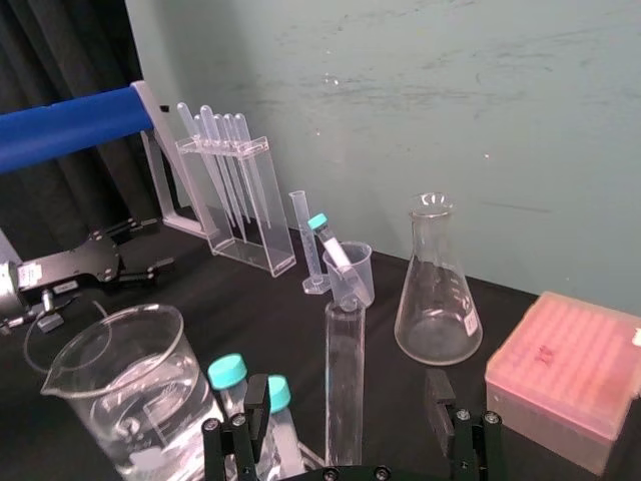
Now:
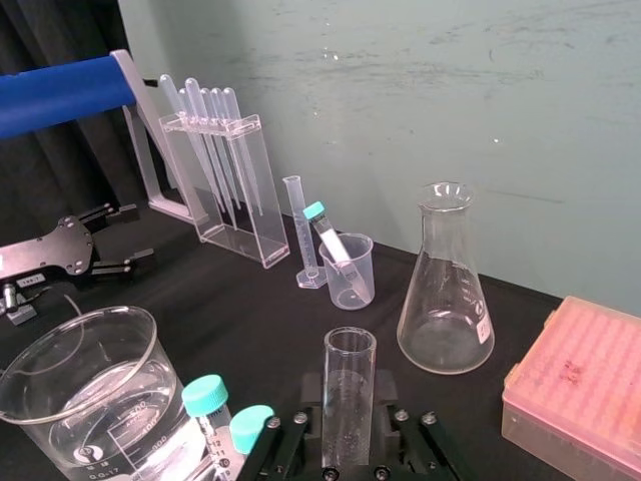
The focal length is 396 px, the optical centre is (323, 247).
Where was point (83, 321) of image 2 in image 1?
[120, 317]
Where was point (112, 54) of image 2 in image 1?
[133, 85]
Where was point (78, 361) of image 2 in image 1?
[114, 353]
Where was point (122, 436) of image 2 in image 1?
[155, 412]
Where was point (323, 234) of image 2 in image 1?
[326, 243]
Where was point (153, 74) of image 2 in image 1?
[167, 101]
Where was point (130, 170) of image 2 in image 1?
[145, 191]
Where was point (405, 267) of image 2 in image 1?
[402, 272]
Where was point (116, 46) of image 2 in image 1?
[134, 77]
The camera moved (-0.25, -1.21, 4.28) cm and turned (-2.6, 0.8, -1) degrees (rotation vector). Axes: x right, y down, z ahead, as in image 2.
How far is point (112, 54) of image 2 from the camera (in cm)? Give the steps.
Same point in image 1: (133, 85)
Lens distortion: small
Corrected for the turn = (133, 85) rotated by (2.6, -0.8, 1) degrees = (125, 59)
Parallax in x = 125 - 112 = 13 px
Pixels from centre = 125 - 323 = -198 px
Depth = (focal length * move right - pixels from centre * move ahead) / parallax = (396 * (-0.25) - (-198) * 4.28) / 13 = (-99 - (-847.44)) / 13 = 748.44 / 13 = 57.6 cm
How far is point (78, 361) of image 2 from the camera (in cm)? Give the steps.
Same point in image 1: (114, 353)
Lens distortion: small
Corrected for the turn = (114, 353) rotated by (2.6, -0.8, 1) degrees = (108, 331)
Parallax in x = 108 - 78 = 30 px
Pixels from centre = 108 - 323 = -215 px
Depth = (focal length * move right - pixels from centre * move ahead) / parallax = (396 * (-0.25) - (-215) * 4.28) / 30 = (-99 - (-920.2)) / 30 = 821.2 / 30 = 27.4 cm
